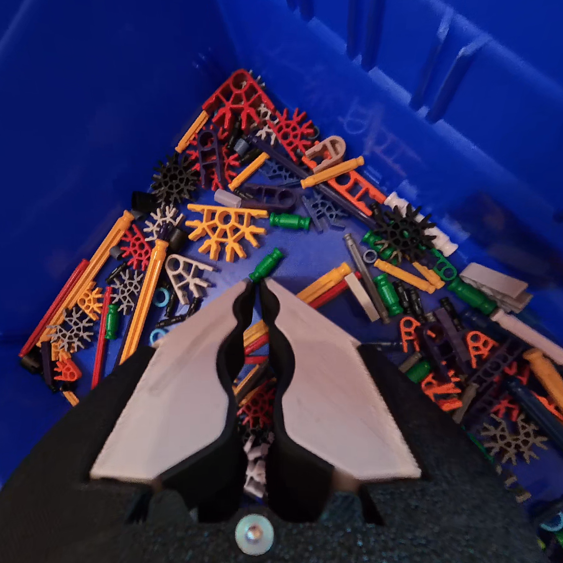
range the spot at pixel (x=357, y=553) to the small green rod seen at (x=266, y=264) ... 0.113m
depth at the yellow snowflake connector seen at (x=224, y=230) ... 0.155m
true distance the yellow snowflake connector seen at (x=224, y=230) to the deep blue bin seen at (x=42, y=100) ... 0.076m
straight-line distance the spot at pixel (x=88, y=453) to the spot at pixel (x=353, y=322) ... 0.110m
